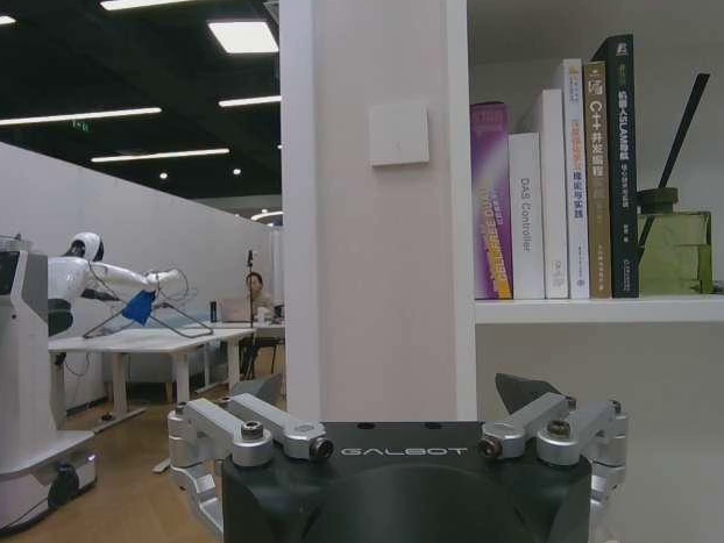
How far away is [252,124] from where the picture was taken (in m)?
5.88

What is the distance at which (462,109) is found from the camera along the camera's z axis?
407 millimetres

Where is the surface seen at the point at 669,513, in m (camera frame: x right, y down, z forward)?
(0.447, 0.352, 0.623)

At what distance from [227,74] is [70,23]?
6.162 ft

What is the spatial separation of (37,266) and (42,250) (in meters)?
1.65

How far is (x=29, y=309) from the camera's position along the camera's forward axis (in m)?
1.97

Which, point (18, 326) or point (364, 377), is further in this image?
point (18, 326)

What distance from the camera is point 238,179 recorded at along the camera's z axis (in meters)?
5.90

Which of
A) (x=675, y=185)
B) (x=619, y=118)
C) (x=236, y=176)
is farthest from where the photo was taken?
(x=236, y=176)

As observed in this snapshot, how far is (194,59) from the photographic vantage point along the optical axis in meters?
5.34

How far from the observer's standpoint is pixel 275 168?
18.816 ft

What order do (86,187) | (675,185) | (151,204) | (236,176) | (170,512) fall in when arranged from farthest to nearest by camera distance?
(236,176) → (151,204) → (86,187) → (170,512) → (675,185)

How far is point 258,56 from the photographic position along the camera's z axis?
5125 millimetres

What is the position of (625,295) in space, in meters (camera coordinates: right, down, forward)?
(0.272, 0.025, 0.439)

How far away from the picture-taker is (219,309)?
4.31 meters

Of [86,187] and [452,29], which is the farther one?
[86,187]

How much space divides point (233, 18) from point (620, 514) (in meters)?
4.88

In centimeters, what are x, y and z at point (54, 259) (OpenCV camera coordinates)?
(-169.7, -6.4, 226.9)

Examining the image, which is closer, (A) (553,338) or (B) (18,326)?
(A) (553,338)

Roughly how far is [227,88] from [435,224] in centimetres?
577.2

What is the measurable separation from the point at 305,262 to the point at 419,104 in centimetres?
30.2

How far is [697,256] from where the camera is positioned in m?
0.49

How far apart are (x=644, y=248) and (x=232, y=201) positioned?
5725 mm
